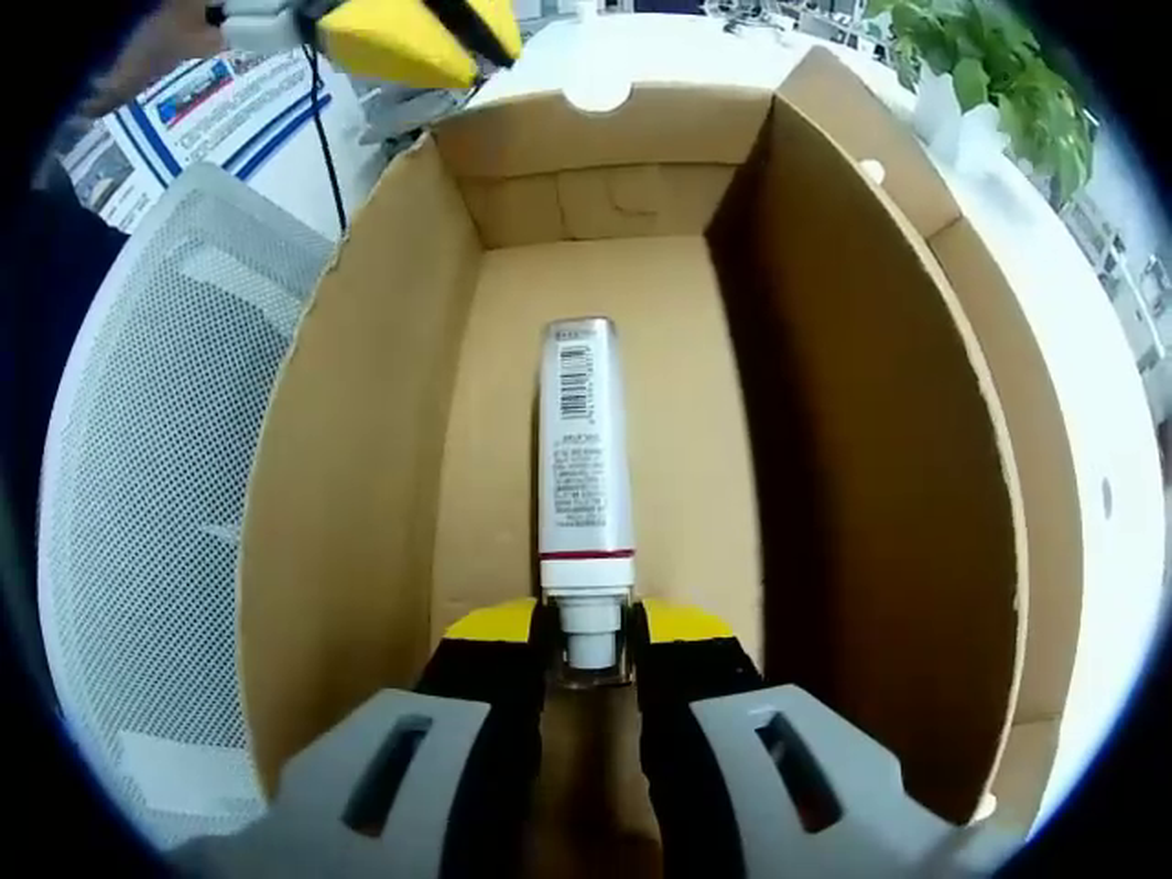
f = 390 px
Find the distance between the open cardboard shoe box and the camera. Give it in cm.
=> 10.1 centimetres
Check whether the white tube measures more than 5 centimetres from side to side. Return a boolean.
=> False
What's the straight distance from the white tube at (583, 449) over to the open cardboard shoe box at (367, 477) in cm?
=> 6.6 centimetres
